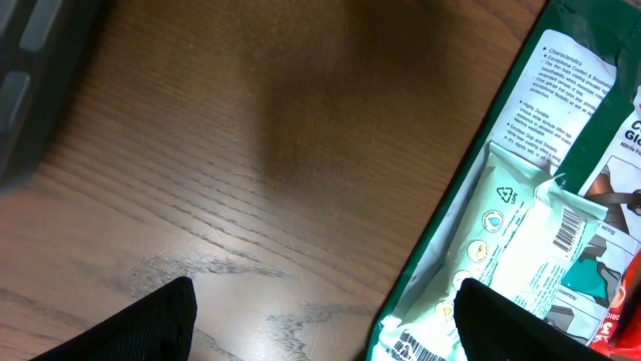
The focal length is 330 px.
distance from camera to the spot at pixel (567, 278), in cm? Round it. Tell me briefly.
The camera is separated from the spot at pixel (567, 278) by 21 centimetres.
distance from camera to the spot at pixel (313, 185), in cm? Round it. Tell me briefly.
The camera is separated from the spot at pixel (313, 185) by 20 centimetres.
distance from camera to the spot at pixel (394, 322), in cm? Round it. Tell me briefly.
The camera is separated from the spot at pixel (394, 322) by 21 centimetres.
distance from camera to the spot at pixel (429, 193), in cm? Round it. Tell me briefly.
The camera is separated from the spot at pixel (429, 193) by 21 centimetres.
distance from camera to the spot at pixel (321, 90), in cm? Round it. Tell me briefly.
The camera is separated from the spot at pixel (321, 90) by 19 centimetres.
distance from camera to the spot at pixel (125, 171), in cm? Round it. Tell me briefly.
The camera is separated from the spot at pixel (125, 171) by 19 centimetres.
